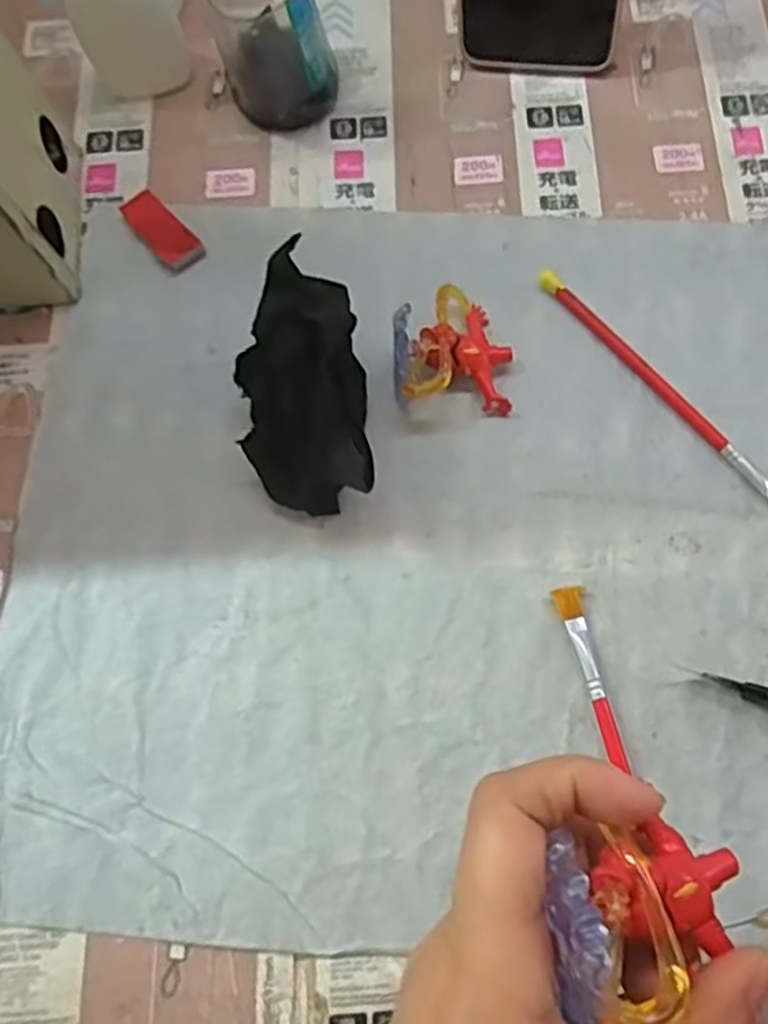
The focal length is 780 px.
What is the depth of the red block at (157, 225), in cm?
35.8
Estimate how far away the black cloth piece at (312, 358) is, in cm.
30.1
